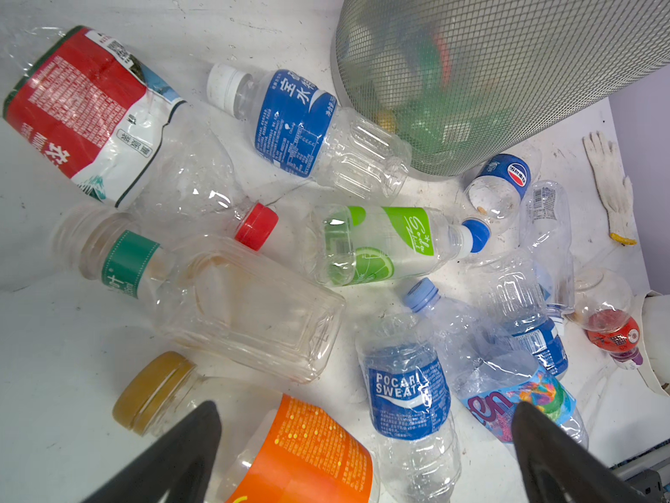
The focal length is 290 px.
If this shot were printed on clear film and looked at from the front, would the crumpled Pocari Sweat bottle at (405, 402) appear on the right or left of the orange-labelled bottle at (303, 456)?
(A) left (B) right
B

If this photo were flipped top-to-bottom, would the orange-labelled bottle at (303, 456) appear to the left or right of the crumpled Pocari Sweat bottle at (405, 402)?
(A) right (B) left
B

